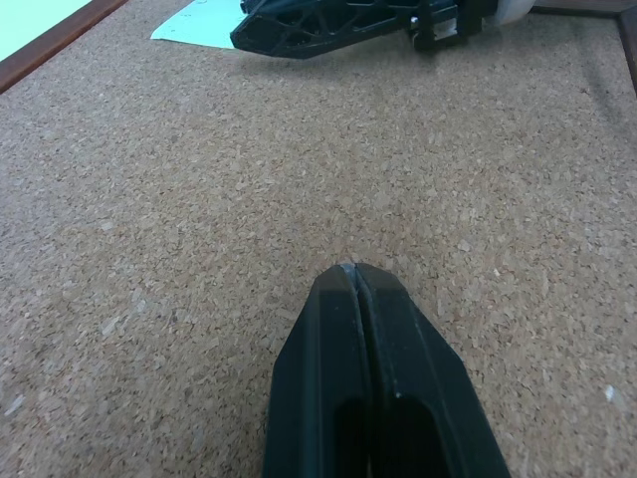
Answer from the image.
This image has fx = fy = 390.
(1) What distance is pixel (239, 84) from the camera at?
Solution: Roughly 168 millimeters from the viewpoint.
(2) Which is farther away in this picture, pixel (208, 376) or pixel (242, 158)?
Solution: It's pixel (242, 158).
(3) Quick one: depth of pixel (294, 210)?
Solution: I'd say 123 millimeters.
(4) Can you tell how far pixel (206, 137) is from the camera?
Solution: It's roughly 146 millimeters from the lens.
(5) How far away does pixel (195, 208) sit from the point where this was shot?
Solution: It's 125 millimeters away.
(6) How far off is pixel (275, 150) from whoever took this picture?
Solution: Depth: 140 millimeters.
